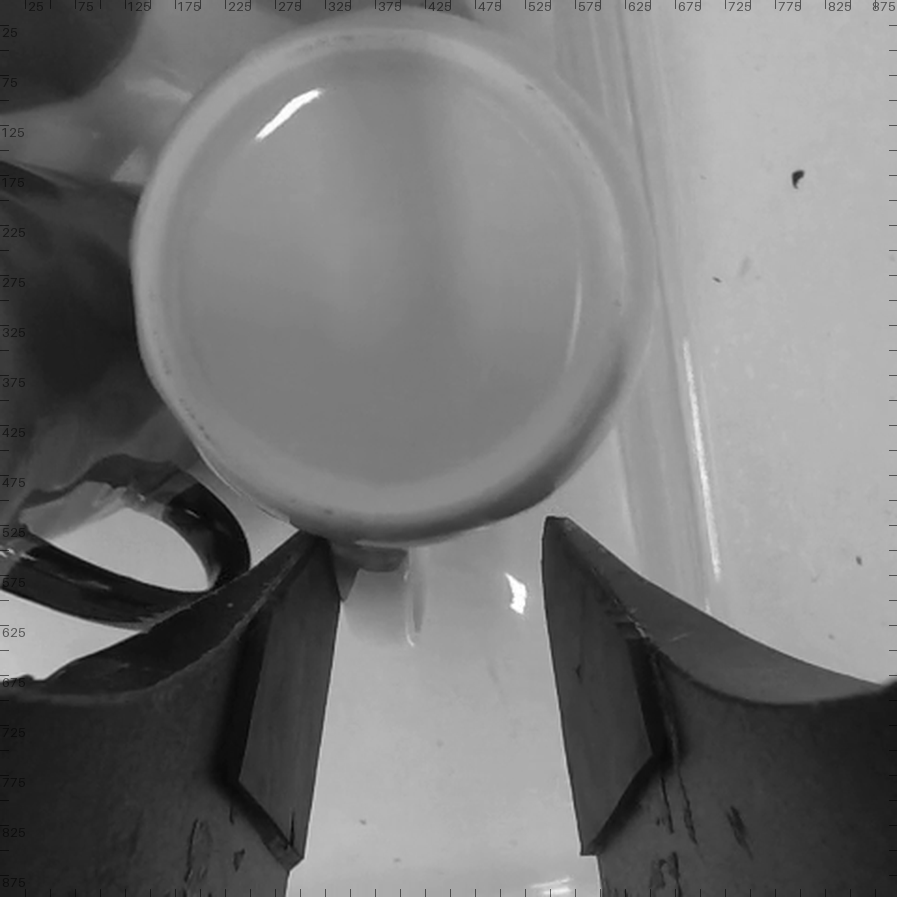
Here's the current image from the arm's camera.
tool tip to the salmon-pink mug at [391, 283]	6.0 centimetres.
